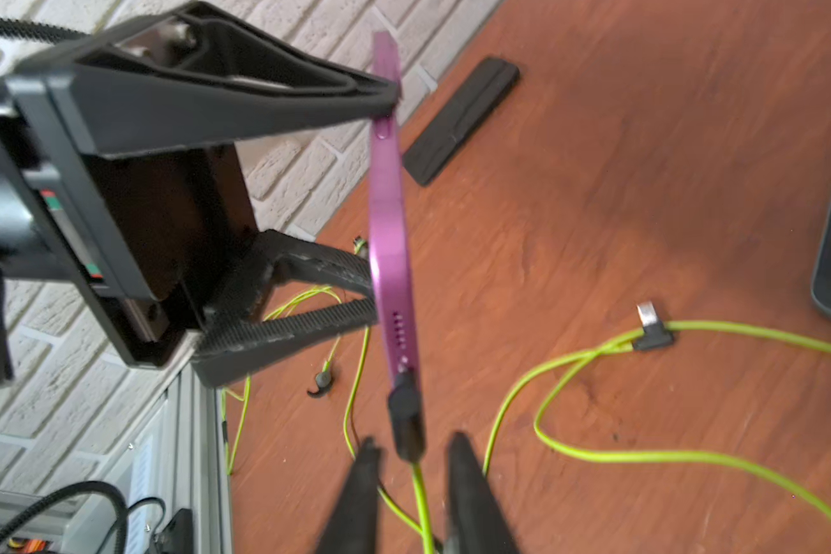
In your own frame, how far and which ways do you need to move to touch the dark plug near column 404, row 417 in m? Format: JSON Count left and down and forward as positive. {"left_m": 0.003, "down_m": -0.005, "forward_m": 0.006}
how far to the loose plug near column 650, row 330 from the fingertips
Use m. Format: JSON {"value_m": 0.171}
